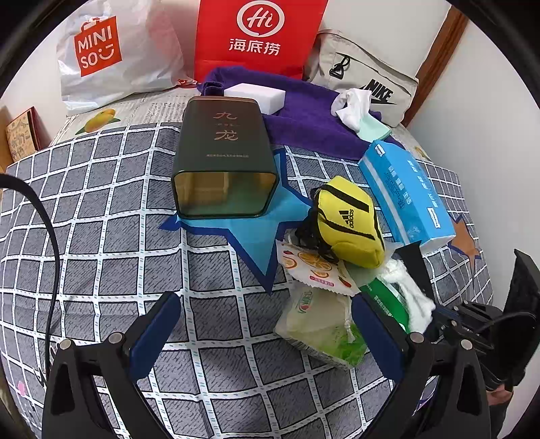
How far back from the lens is the spot at pixel (x=146, y=254)? (Unit: inches) Answer: 6.1
Check the photo: how much farther is the spot at pixel (x=302, y=157) than the spot at pixel (x=280, y=244)? (Unit: inches) Answer: 3.1
What's the range from the camera to the spot at pixel (x=275, y=198)? (Unit: inches) Answer: 8.3
Tell me if the spot at pixel (x=308, y=372) is nearer to the camera than 8 inches. Answer: Yes
How far from the camera would you say the spot at pixel (x=262, y=390) is? (Unit: inches) Answer: 4.7
